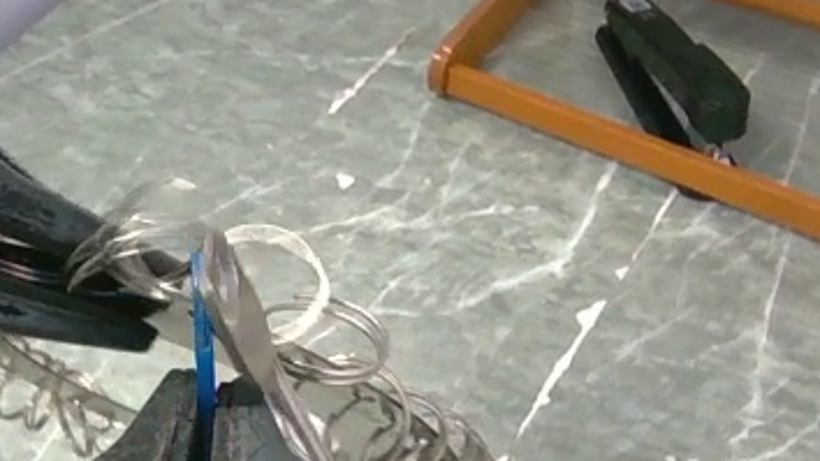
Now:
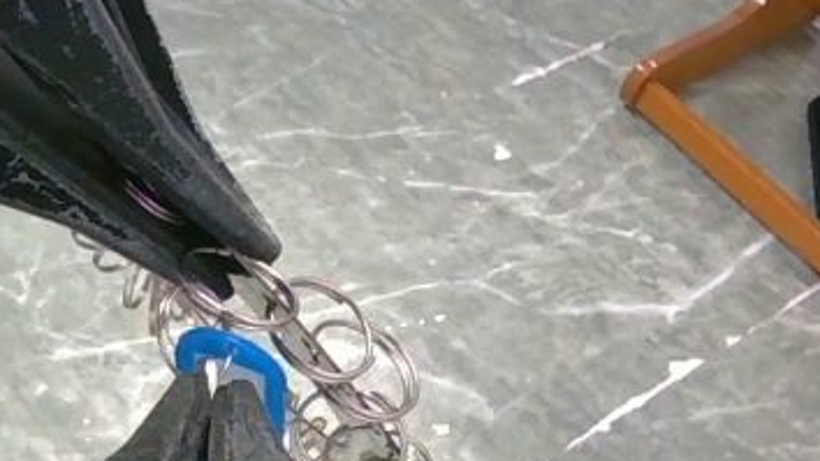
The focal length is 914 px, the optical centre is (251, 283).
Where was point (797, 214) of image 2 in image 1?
[628, 135]
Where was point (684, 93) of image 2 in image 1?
[485, 65]
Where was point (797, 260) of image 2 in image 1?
[646, 177]
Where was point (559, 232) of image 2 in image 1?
[427, 233]
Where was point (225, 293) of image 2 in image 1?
moved
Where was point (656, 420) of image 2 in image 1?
[588, 373]
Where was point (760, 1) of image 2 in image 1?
out of view
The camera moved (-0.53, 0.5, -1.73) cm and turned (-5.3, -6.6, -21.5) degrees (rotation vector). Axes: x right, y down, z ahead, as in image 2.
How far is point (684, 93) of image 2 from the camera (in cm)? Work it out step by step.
Same point in image 1: (485, 65)
Lens distortion: small
With the camera's turn undone = (485, 65) rotated by (5.3, 6.6, 21.5) degrees = (691, 93)
Shift in x = 691 - 684 = 7 px, too small to triangulate
Estimated depth ≈ 61.7 cm
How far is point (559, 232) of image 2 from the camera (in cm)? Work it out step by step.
Same point in image 1: (427, 233)
Lens distortion: small
With the camera's turn undone = (427, 233) rotated by (5.3, 6.6, 21.5) degrees = (561, 237)
Shift in y = 237 - 232 = 5 px, too small to triangulate
Estimated depth ≈ 56.3 cm
